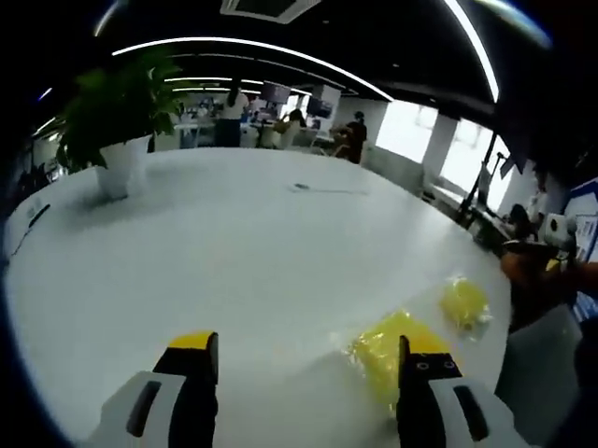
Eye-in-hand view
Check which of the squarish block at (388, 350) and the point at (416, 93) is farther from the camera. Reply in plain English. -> Seen from the camera, of the squarish block at (388, 350) and the point at (416, 93) the further one is the point at (416, 93).
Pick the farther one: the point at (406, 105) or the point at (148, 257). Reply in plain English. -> Measured from the camera, the farther of the point at (406, 105) and the point at (148, 257) is the point at (406, 105).
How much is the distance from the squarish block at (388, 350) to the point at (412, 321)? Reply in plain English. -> The segment joining the squarish block at (388, 350) and the point at (412, 321) has a length of 0.048 metres.
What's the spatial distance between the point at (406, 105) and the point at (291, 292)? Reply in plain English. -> Straight-line distance, the point at (406, 105) to the point at (291, 292): 5.762 metres.
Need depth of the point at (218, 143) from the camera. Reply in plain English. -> Seen from the camera, the point at (218, 143) lies at a depth of 2.189 metres.
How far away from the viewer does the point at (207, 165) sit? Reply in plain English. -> The z-distance from the camera to the point at (207, 165) is 0.530 metres.
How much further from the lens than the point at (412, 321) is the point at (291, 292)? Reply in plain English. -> The depth gap between the point at (412, 321) and the farther point at (291, 292) is 0.055 metres.
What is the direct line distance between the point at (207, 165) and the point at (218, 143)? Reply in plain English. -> The segment joining the point at (207, 165) and the point at (218, 143) has a length of 2.173 metres.
